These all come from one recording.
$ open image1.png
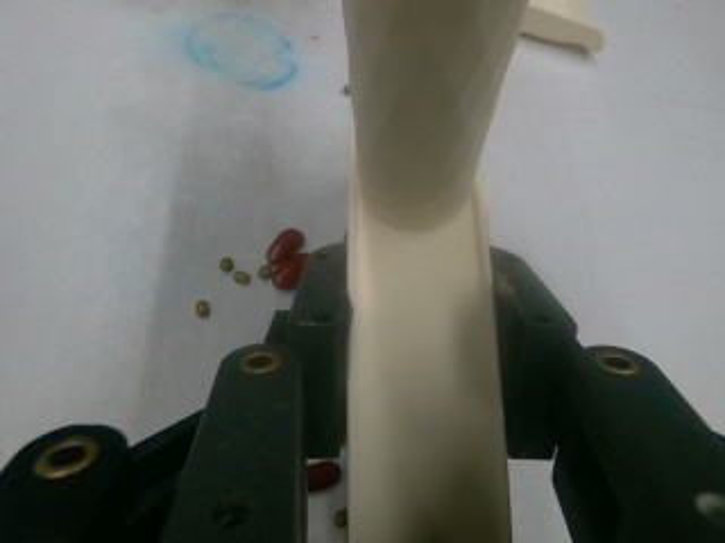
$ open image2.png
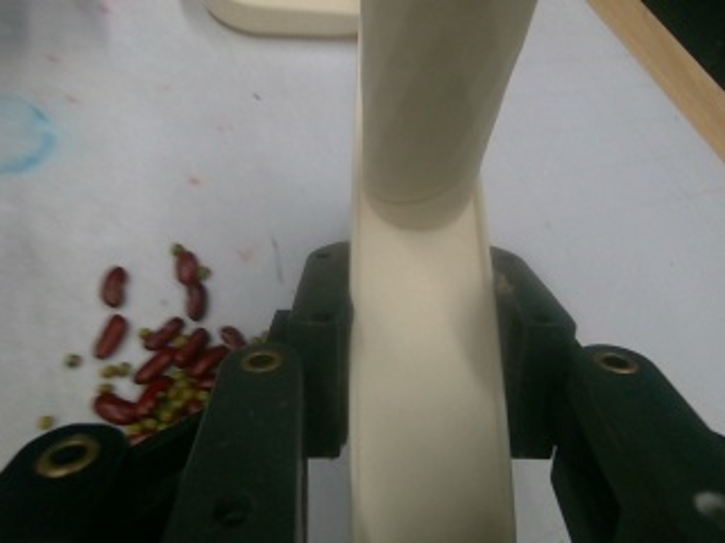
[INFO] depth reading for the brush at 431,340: 8.6 centimetres
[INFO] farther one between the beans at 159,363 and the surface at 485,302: The beans at 159,363
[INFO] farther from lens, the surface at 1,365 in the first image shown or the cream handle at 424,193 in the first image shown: The surface at 1,365 in the first image shown
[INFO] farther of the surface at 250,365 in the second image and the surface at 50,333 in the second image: The surface at 50,333 in the second image
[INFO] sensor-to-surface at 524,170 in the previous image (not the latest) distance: 22.8 centimetres
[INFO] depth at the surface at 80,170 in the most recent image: 20.9 centimetres
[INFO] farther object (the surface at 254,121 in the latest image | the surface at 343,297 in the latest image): The surface at 254,121 in the latest image
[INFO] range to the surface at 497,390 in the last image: 8.1 centimetres
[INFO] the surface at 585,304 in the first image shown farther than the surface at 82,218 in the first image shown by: 3.8 centimetres
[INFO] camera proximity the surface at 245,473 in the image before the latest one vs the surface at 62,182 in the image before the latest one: The surface at 245,473 in the image before the latest one
